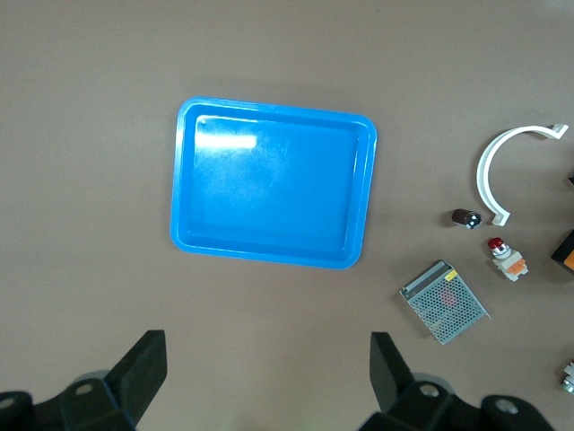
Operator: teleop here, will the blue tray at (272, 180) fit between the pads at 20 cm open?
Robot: nope
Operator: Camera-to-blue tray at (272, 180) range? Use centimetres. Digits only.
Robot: 61.8
